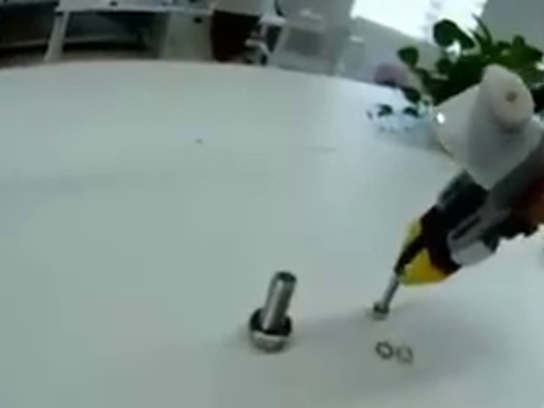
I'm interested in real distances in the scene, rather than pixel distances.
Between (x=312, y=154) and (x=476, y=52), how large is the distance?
55.7 centimetres

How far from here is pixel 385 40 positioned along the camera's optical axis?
393.4 centimetres

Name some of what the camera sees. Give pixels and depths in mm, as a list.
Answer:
- potted plant (472, 56): 883 mm
- short threaded steel stud (276, 298): 316 mm
- white round table (68, 217): 431 mm
- loose washers (397, 351): 361 mm

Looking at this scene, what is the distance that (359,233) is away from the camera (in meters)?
0.526

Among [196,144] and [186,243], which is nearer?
[186,243]

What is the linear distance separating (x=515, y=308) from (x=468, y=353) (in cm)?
15.3

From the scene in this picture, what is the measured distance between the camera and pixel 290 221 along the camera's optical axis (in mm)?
511

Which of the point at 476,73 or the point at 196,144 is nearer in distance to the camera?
the point at 196,144

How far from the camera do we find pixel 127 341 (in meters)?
0.307

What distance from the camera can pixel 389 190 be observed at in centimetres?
67.0

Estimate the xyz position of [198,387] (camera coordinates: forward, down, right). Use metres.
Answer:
(0.286, 0.134, -0.056)

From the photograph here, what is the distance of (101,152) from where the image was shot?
0.579 metres

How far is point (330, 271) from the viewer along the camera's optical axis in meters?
0.444

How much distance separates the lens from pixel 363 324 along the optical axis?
38.4 cm

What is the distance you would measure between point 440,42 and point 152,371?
0.973m

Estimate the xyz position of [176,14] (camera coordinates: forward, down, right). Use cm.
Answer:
(285.0, -144.4, -68.4)

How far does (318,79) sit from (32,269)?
110.5cm

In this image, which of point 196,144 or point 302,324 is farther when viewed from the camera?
point 196,144
